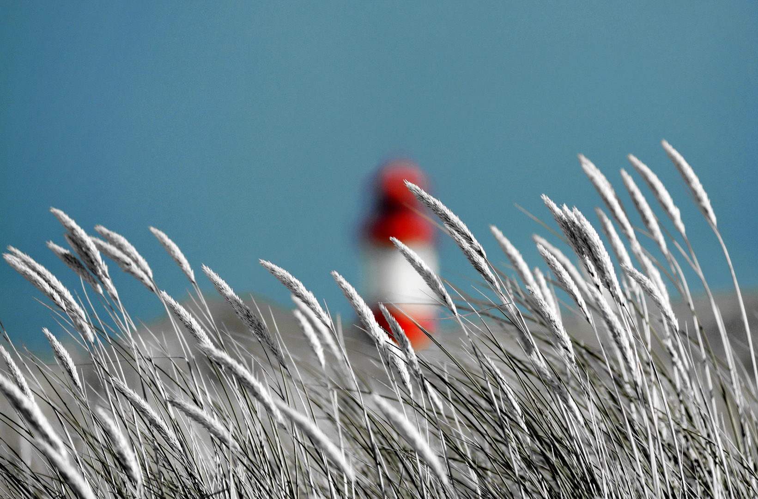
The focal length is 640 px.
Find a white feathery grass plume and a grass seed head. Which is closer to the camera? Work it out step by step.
White feathery grass plume: pixel (618, 334), depth ≈ 98.2 cm
Grass seed head: pixel (658, 192), depth ≈ 126.9 cm
Compare the depths: 98.2 < 126.9
Answer: white feathery grass plume
